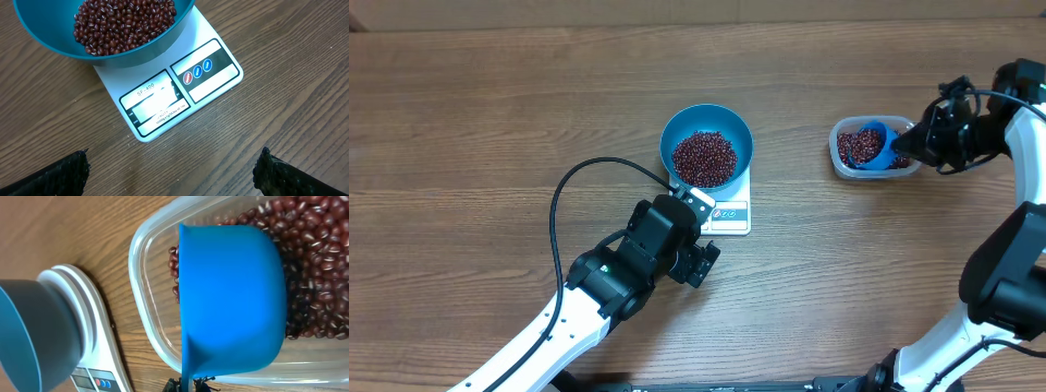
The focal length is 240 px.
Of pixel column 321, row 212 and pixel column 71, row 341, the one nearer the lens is pixel column 321, row 212.
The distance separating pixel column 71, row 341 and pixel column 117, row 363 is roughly 7 centimetres.
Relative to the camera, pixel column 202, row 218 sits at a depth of 16 centimetres.
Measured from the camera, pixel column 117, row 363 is 34 centimetres away.
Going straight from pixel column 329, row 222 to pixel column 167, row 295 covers 12 centimetres.
